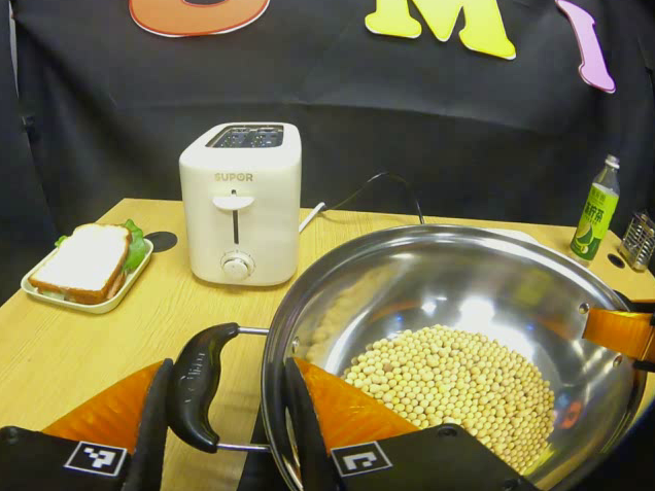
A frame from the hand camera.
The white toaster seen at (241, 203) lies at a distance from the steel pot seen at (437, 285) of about 19 cm.
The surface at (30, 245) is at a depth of 48 cm.
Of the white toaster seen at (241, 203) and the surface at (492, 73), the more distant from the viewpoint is the surface at (492, 73).
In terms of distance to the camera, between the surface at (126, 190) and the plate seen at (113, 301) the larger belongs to the surface at (126, 190).
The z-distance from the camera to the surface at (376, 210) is 65 cm.
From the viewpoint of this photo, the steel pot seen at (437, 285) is 27 cm away.
